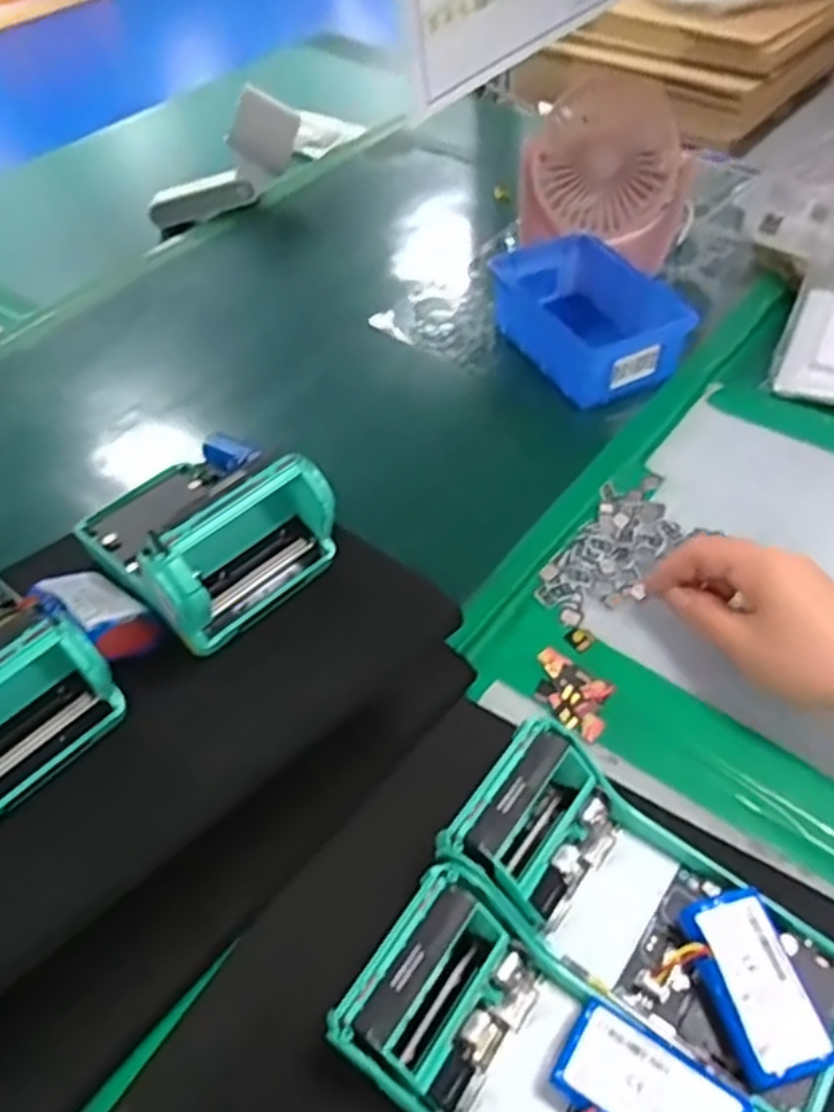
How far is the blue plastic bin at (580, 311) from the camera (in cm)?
61.0
